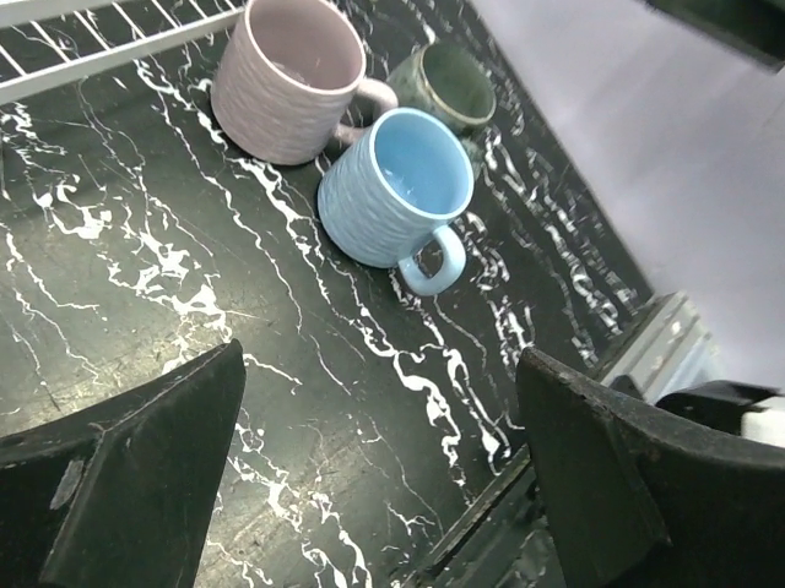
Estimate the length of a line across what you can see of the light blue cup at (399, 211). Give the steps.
True size ≈ 12.2 cm
Opposite edges: (370, 265), (446, 128)
Apparent size = √((446 - 370)² + (265 - 128)²) = 157 px
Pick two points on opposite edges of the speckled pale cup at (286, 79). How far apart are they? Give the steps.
True size ≈ 12.4 cm
Opposite edges: (218, 122), (358, 36)
Apparent size = √((358 - 218)² + (122 - 36)²) = 164 px
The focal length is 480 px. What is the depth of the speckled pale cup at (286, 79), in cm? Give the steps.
Depth = focal length · true size / apparent size = 480 · 12.4 / 164 = 36.3 cm
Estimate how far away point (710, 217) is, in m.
0.558
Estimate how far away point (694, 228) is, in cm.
57.5
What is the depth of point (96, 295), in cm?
29.4
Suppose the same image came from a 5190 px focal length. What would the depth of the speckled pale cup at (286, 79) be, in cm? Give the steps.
Depth = focal length · true size / apparent size = 5190 · 12.4 / 164 = 392.4 cm
